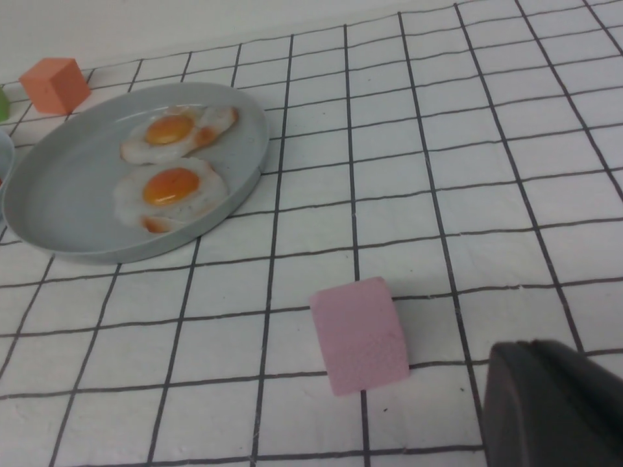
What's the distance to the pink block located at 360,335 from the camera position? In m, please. Approximately 0.244 m
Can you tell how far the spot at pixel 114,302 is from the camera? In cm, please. Approximately 33.5 cm
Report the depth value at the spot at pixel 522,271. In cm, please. Approximately 30.1 cm
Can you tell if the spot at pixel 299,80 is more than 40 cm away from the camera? Yes
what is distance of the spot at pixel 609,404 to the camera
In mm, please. Approximately 89 mm
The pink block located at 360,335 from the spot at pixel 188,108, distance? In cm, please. Approximately 28.6 cm
